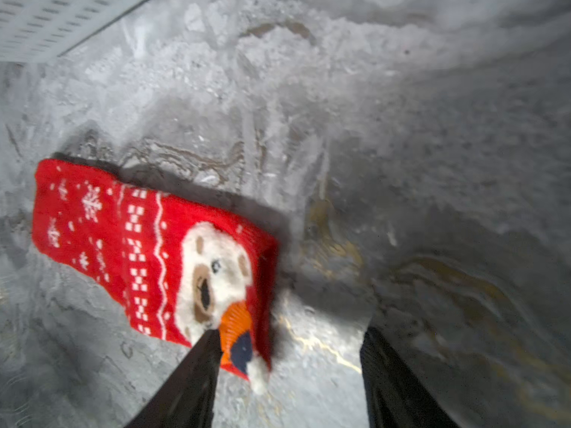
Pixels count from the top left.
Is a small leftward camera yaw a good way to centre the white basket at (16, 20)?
yes
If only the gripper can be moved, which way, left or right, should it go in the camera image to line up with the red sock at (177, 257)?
left
